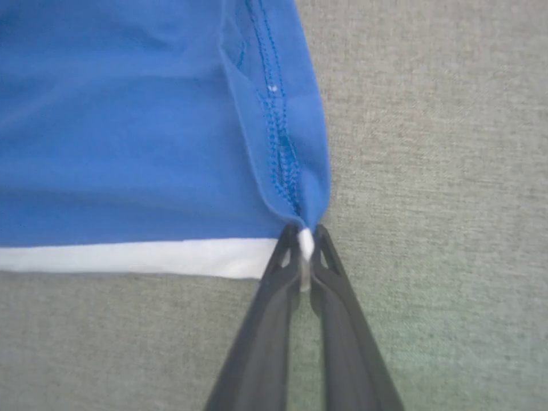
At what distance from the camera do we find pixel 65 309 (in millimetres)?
116

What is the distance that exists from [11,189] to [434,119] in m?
0.172

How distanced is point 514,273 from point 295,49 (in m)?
0.115

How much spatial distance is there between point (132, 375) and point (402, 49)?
16.1cm

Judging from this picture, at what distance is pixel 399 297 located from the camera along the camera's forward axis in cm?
9.6

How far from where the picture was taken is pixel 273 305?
6.9 cm

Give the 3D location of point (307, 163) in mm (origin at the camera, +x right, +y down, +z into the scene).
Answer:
(13, -16, 104)

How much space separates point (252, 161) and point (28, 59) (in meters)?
0.117

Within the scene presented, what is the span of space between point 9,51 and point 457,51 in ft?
0.635

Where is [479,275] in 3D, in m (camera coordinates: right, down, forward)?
(0.071, 0.025, 0.092)

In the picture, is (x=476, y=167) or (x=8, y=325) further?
(x=8, y=325)

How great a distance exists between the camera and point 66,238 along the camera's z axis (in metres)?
0.123

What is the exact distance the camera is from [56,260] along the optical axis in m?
0.122

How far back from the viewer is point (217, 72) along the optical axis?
0.115 metres

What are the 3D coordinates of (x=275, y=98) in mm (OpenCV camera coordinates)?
(1, -41, 108)

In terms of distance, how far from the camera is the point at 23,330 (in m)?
0.118

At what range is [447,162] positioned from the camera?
98mm

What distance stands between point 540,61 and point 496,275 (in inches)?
3.23

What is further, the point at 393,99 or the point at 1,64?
the point at 1,64

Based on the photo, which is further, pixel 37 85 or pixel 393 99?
pixel 37 85

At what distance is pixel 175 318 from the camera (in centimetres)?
11.0
